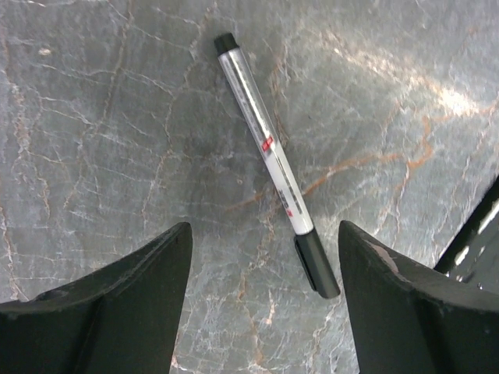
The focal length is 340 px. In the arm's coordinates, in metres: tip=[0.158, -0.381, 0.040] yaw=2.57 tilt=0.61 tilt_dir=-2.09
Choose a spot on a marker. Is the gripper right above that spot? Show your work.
Marker: pixel (309, 249)
Where the gripper would land: (266, 208)
Offset right in the picture ≈ 0.022 m
Offset up in the picture ≈ -0.020 m
Picture right, in the arm's axes = (cos(yaw), sin(yaw)) = (cos(2.57), sin(2.57)) = (-0.841, 0.541)
Picture up, in the arm's axes = (-sin(yaw), cos(yaw)) = (-0.541, -0.841)
Move = offset right × picture right + offset up × picture up = 0.022 × (-0.841, 0.541) + (-0.020) × (-0.541, -0.841) = (-0.008, 0.029) m
Goal = tip + move = (0.158, -0.381) + (-0.008, 0.029) = (0.150, -0.352) m
Distance to move = √((-0.008)² + 0.029²) = 0.030 m
Lined up (within 0.02 m)? 0.030 ≥ 0.02, so no
